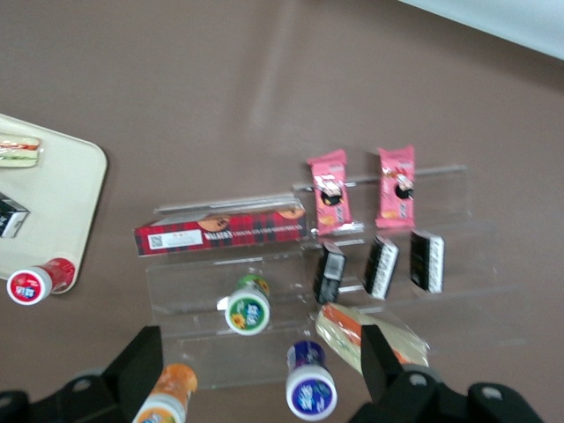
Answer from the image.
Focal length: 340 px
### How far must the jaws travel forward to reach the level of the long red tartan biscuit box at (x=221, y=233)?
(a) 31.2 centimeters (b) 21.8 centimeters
a

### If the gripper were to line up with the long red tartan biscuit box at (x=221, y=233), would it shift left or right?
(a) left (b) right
a

